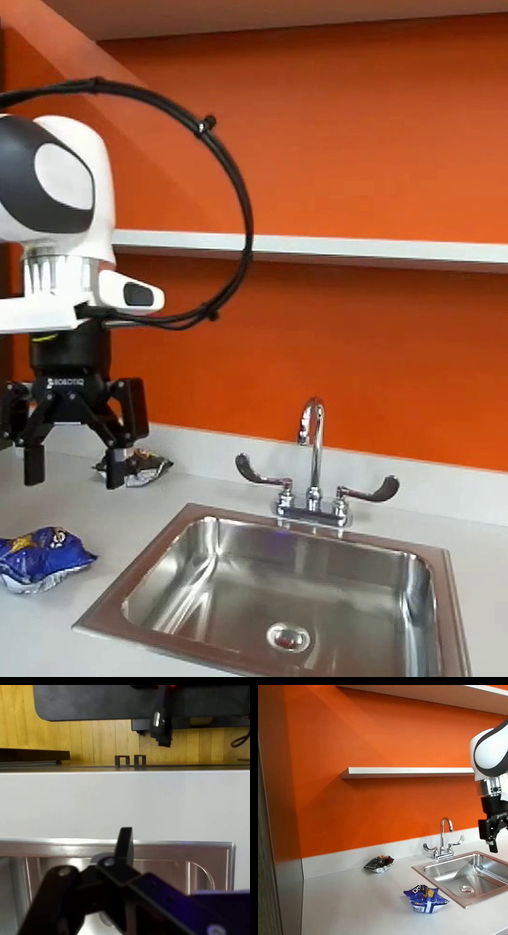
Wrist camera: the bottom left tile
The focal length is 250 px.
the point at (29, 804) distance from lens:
45.2 centimeters
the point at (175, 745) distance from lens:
123.1 centimeters
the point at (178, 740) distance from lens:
122.3 centimeters
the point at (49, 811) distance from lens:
44.6 centimeters
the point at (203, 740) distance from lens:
119.6 centimeters
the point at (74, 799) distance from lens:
43.1 centimeters
